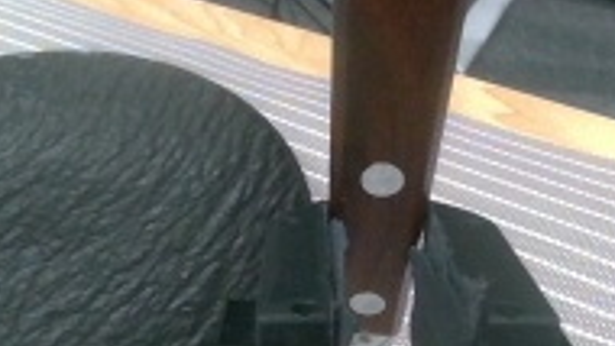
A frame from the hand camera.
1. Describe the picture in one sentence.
A dark brown handle with two silvery round rivets is between dark gripper fingers, above a striped surface with a light wooden edge and a dark, textured, rounded object on the left.
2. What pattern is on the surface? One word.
Striped
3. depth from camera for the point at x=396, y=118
It's 8.3 cm away.
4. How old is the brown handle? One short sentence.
I can't tell its age from the photo.
